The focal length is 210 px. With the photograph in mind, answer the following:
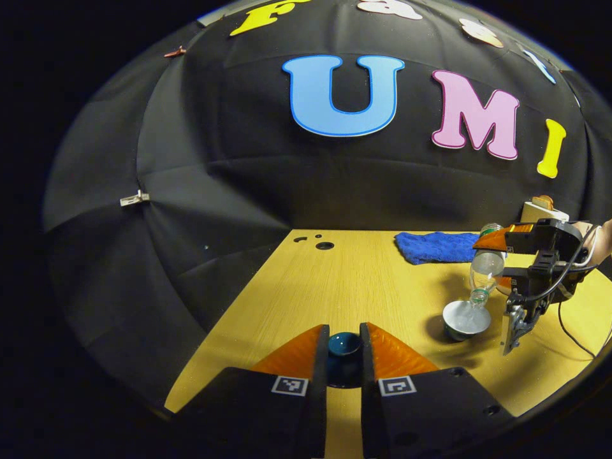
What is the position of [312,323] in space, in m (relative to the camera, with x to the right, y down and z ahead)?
(0.006, 0.179, 0.310)

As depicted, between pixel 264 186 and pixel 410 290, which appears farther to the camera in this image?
pixel 264 186

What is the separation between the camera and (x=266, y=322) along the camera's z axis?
317mm

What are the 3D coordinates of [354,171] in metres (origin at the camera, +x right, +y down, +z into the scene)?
(0.134, -0.189, 0.549)

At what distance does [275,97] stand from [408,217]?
1.911 feet

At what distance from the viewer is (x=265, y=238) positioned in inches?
28.51

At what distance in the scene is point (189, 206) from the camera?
57.1cm

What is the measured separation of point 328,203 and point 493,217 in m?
0.621

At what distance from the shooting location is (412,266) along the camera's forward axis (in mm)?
446

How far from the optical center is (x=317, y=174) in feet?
1.890

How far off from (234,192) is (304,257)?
0.334 metres

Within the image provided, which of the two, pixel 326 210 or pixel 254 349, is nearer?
pixel 254 349

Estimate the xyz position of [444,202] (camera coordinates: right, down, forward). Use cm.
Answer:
(43.6, -10.3, 53.6)

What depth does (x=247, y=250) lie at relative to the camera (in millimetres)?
719

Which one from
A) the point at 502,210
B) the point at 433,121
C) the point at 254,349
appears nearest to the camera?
the point at 254,349

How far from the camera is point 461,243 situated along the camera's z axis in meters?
0.472

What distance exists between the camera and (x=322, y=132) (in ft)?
1.606

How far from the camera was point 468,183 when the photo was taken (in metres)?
0.479

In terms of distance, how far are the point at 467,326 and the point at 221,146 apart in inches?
30.14

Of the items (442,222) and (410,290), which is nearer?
(410,290)

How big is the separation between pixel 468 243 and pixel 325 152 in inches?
20.48

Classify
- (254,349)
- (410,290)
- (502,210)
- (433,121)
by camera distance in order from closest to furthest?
(254,349)
(410,290)
(433,121)
(502,210)

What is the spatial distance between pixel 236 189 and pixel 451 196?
695 mm
